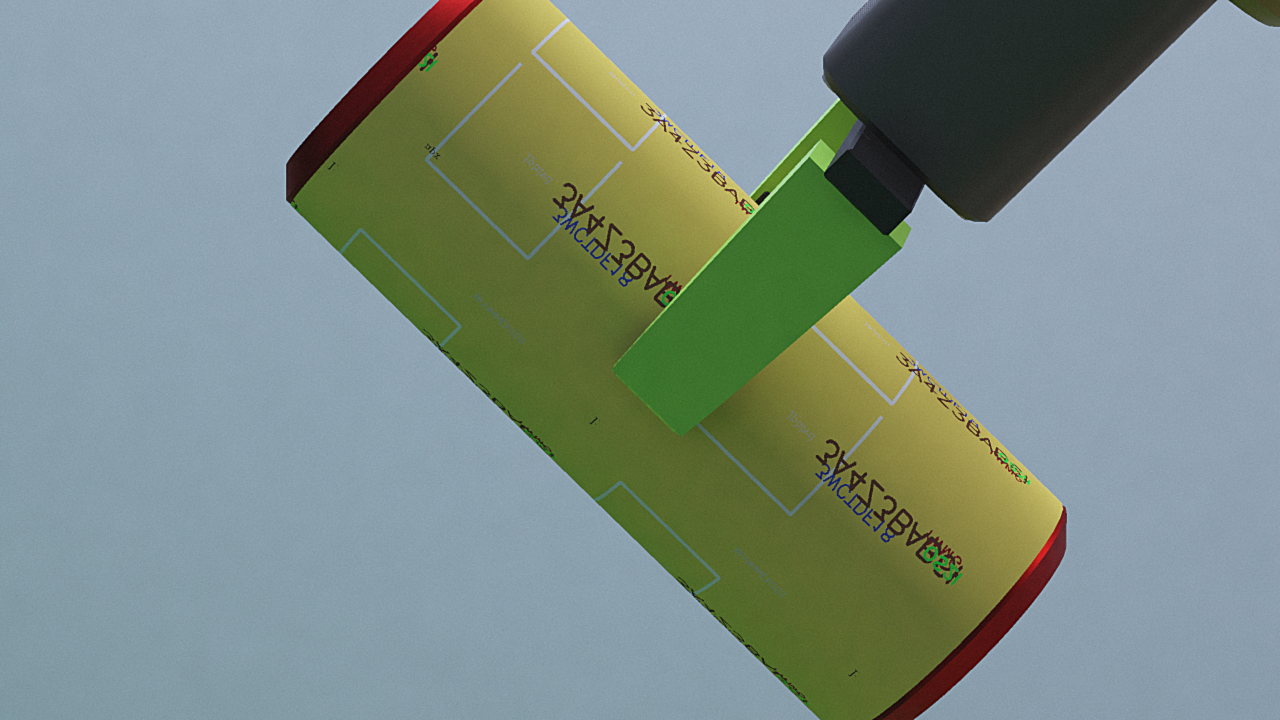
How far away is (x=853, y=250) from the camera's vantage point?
54.9 centimetres

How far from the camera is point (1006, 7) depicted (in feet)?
1.80

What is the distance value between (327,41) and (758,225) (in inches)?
126.42

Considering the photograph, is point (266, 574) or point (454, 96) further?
point (266, 574)

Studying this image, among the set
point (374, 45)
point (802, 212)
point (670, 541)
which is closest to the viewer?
point (802, 212)

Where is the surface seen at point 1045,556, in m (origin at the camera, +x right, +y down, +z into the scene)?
(0.064, 0.031, 0.585)

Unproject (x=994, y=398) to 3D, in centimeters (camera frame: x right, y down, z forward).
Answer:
(35.3, 3.8, 366.0)

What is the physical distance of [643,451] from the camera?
579mm

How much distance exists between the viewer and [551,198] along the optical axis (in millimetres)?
573

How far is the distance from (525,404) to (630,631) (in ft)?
10.31

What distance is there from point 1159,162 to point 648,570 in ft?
2.14

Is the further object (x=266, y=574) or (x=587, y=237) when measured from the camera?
(x=266, y=574)

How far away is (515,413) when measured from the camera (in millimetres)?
592

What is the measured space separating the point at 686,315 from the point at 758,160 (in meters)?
3.13

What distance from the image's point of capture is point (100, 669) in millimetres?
3794

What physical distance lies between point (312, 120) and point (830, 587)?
3192 millimetres

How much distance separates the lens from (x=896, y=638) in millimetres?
579

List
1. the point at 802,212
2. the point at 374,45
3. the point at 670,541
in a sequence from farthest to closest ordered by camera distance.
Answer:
1. the point at 374,45
2. the point at 670,541
3. the point at 802,212

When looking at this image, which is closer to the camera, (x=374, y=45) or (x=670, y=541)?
(x=670, y=541)

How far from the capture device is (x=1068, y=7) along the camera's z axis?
0.55 m

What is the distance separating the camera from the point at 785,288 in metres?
0.56

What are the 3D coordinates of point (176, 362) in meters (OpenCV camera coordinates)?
(-0.475, 0.003, 3.768)

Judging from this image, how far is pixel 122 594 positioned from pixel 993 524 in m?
3.27
